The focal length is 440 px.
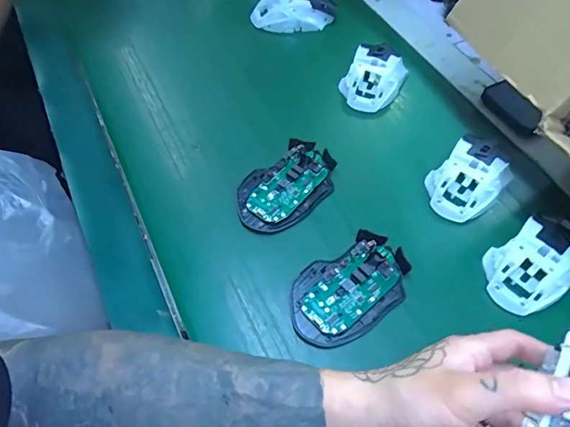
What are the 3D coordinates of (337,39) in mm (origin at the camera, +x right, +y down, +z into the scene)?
(75, -251, 642)

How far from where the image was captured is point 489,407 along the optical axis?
0.232 metres

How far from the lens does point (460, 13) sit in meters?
0.440

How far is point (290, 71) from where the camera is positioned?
2.219 feet

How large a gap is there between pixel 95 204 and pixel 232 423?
0.284 metres

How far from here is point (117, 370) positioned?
28.6 cm

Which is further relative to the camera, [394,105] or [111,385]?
[394,105]

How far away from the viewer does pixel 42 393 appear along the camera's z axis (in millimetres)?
284

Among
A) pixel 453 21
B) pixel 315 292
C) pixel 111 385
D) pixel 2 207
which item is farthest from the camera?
pixel 2 207

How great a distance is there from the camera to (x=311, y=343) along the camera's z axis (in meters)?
0.371

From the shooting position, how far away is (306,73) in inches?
27.13

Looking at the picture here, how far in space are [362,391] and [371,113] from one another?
0.340 meters

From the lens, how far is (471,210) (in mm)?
431

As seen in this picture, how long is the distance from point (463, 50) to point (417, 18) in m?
0.087

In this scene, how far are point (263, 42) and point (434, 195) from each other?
0.339m

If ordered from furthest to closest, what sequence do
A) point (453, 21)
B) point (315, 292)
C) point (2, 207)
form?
point (2, 207)
point (453, 21)
point (315, 292)

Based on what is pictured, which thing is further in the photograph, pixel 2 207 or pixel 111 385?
pixel 2 207

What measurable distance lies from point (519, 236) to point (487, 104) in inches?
8.29

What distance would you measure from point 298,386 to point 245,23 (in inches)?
20.46

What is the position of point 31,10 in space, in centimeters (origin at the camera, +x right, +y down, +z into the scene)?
(-38.2, -30.6, 66.9)

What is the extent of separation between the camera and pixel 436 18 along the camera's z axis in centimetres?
64.5

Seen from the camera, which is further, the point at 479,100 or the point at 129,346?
the point at 479,100

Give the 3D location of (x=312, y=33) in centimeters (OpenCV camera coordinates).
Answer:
(3.9, -25.2, 62.0)
